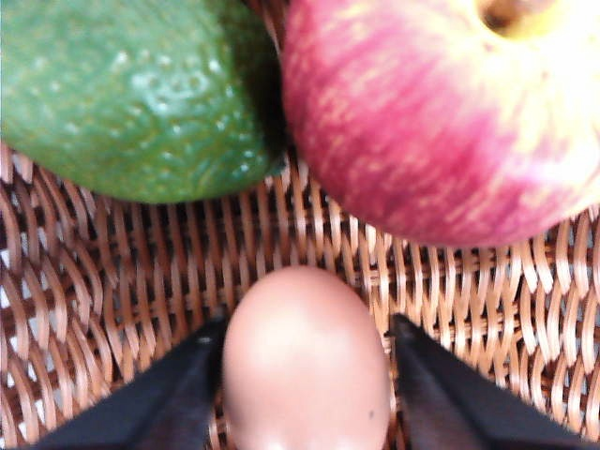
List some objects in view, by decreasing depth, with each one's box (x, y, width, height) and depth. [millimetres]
1. brown wicker basket: [0, 145, 600, 302], 125 mm
2. green avocado: [1, 0, 284, 202], 73 mm
3. red apple: [282, 0, 318, 247], 55 mm

